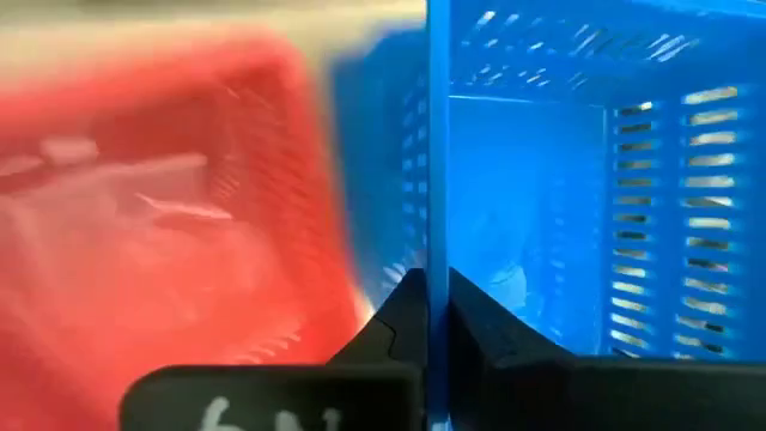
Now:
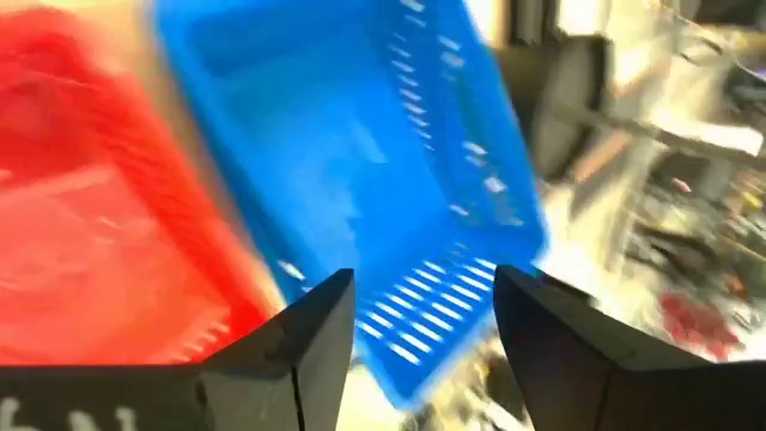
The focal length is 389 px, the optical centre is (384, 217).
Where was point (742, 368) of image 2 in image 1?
on the gripper
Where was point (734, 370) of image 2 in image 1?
on the gripper
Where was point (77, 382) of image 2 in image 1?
on the gripper
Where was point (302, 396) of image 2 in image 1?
on the gripper
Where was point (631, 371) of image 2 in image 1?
on the gripper
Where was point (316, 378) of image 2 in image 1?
on the gripper
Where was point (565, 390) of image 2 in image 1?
on the gripper
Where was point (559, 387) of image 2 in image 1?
on the gripper
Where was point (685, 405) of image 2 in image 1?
on the gripper
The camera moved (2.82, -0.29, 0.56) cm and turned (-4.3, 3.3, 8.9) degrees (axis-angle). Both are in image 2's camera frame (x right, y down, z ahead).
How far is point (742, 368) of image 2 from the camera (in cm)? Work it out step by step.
Same point in image 1: it moves with the camera, so can't triangulate
Estimated depth ≈ 3.8 cm
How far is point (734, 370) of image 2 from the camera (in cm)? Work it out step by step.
Same point in image 1: it moves with the camera, so can't triangulate
Estimated depth ≈ 3.9 cm
